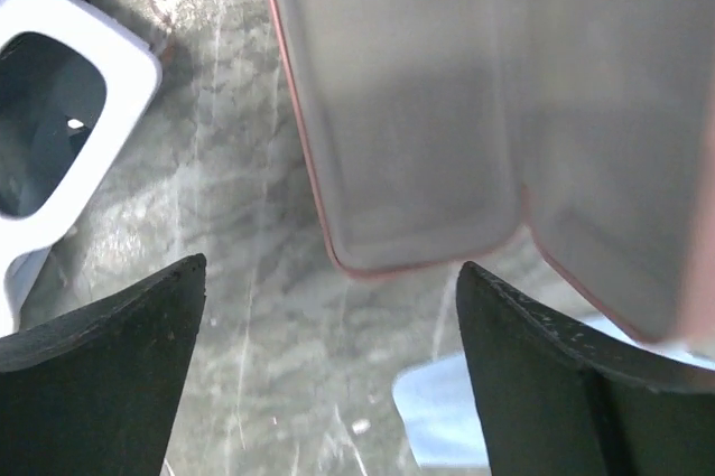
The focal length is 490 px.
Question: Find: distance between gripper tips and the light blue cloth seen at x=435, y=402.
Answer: It's 10.1 centimeters.

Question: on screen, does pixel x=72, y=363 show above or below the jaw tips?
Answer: Pixel x=72, y=363 appears below the jaw tips in the photo.

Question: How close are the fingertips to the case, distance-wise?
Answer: The fingertips are 9.3 centimeters from the case.

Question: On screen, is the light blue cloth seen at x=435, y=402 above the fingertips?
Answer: No.

